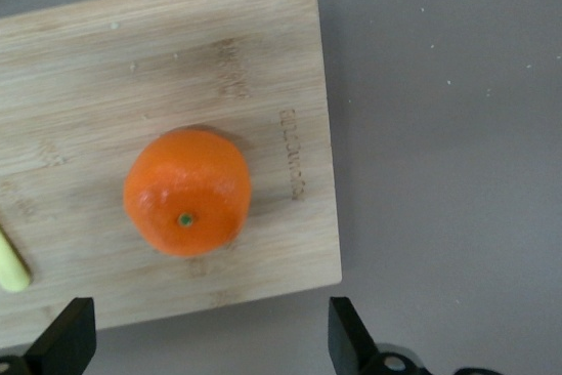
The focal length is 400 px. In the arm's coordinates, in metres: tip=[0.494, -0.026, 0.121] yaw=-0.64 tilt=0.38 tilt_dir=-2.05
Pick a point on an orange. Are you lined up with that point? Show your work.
Orange: at (187, 182)
Going straight down, the gripper lands at: (211, 222)
Gap right in the picture: about -0.011 m
Gap up in the picture: about 0.024 m
Picture right, in the arm's axes = (cos(yaw), sin(yaw)) = (cos(-0.64), sin(-0.64)) = (0.802, -0.597)
Picture up, in the arm's axes = (-sin(yaw), cos(yaw)) = (0.597, 0.802)
Move = gap right * picture right + gap up * picture up = -0.011 * (0.802, -0.597) + 0.024 * (0.597, 0.802) = (0.006, 0.026) m
New position = tip + move = (0.494, -0.026) + (0.006, 0.026) = (0.500, 0.000) m
Length of the move = sqrt(0.006^2 + 0.026^2) = 0.027 m
Lined up (within 0.02 m)? 0.027 >= 0.02, so no
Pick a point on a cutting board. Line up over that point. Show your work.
Cutting board: at (51, 97)
Going straight down, the gripper lands at: (211, 222)
Gap right in the picture: about -0.092 m
Gap up in the picture: about 0.056 m
Picture right, in the arm's axes = (cos(yaw), sin(yaw)) = (cos(-0.64), sin(-0.64)) = (0.802, -0.597)
Picture up, in the arm's axes = (-sin(yaw), cos(yaw)) = (0.597, 0.802)
Move = gap right * picture right + gap up * picture up = -0.092 * (0.802, -0.597) + 0.056 * (0.597, 0.802) = (-0.040, 0.100) m
New position = tip + move = (0.494, -0.026) + (-0.040, 0.100) = (0.454, 0.074) m
Length of the move = sqrt((-0.040)^2 + 0.100^2) = 0.108 m
Lined up before moving (within 0.02 m)? 0.108 >= 0.02, so no
